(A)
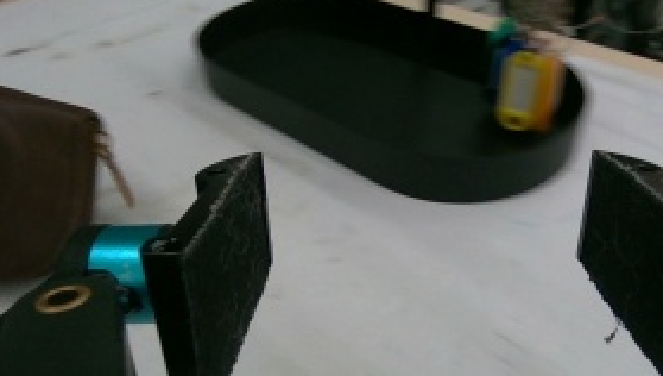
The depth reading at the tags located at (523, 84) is 28 cm.
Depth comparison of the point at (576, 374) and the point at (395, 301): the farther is the point at (395, 301).
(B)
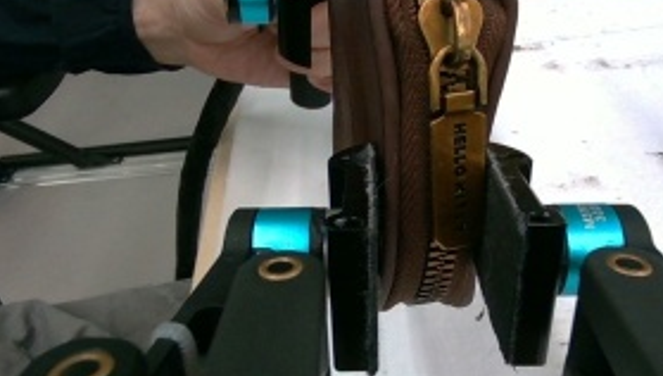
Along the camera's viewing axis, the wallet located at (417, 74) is 10 cm out.
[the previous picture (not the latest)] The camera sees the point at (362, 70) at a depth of 40 cm.
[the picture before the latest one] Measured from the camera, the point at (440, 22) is 38 cm away.
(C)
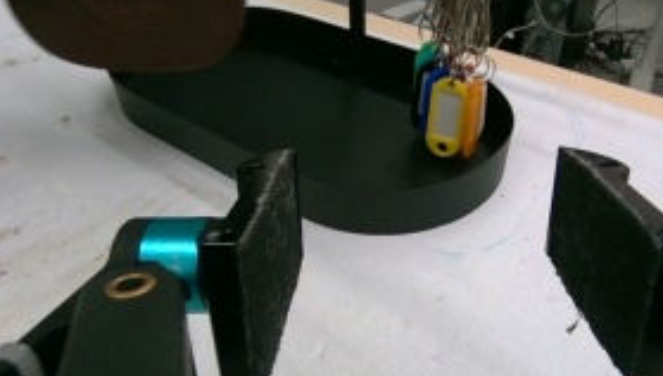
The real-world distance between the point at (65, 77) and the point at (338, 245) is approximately 29 cm.
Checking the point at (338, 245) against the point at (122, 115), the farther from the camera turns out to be the point at (122, 115).
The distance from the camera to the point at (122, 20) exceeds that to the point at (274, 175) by 17 cm.
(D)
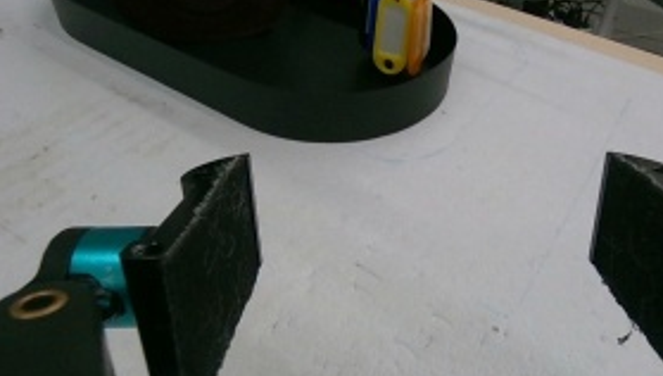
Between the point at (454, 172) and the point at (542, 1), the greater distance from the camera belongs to the point at (542, 1).
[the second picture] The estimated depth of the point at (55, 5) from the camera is 33 cm.
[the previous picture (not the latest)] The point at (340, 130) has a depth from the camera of 35 cm.
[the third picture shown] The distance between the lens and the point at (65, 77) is 43 cm.
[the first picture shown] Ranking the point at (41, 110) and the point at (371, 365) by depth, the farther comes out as the point at (41, 110).
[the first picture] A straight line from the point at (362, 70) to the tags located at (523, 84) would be 15 cm long.
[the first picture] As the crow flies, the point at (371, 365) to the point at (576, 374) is 8 cm.
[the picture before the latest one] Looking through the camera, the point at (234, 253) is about 8 cm away.
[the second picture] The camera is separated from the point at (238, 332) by 6 cm.
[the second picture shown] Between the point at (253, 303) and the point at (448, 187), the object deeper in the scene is the point at (448, 187).
